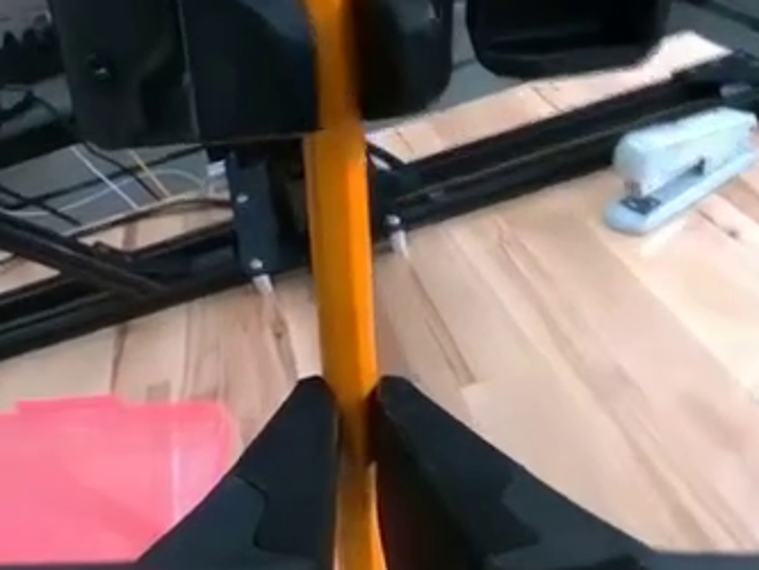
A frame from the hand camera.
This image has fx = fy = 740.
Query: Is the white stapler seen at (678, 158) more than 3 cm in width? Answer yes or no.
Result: Yes.
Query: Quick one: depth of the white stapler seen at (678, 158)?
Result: Its depth is about 49.9 cm.
